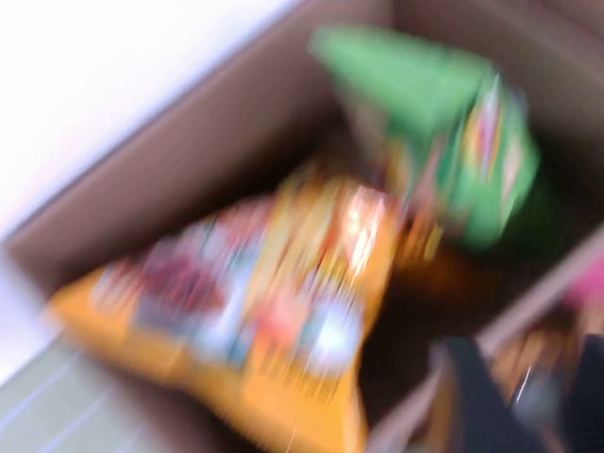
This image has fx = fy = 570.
Q: From this vantage point, how far off is the spot at pixel x=181, y=373 (inches)? Number only.
A: 11.0
Q: From this vantage point, how far off is the spot at pixel x=141, y=337 (inches)? Number only.
A: 11.2
Q: From this vantage point, how far off is the spot at pixel x=132, y=253 (inches)? Number only.
A: 15.0
Q: From this vantage point, how far off is the spot at pixel x=107, y=372 (inches)? Number only.
A: 11.3
Q: From this vantage point, how far off is the spot at pixel x=58, y=29 (inches)? Number only.
A: 10.4
Q: From this vantage point, how far off is the spot at pixel x=171, y=293 (inches)? Number only.
A: 11.1
Q: I need to know if the spot at pixel x=450, y=275 is closer than 33 inches to the camera. Answer yes or no.
A: yes
